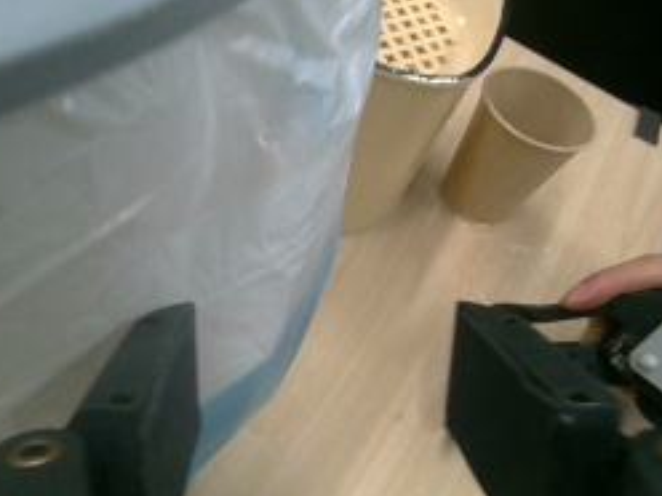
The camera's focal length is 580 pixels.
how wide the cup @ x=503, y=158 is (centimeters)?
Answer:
5.6 centimeters
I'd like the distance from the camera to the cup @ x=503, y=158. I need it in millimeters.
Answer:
345 millimeters
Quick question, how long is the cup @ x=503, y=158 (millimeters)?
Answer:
96 millimeters
